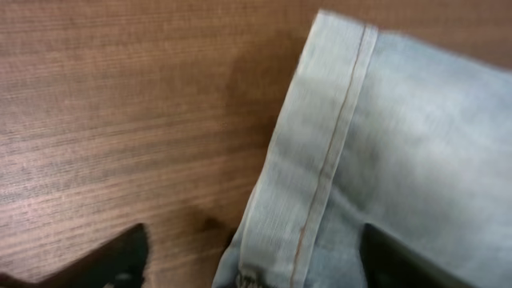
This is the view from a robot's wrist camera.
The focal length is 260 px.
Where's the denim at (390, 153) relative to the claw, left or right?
right
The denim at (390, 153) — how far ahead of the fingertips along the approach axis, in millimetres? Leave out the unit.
55
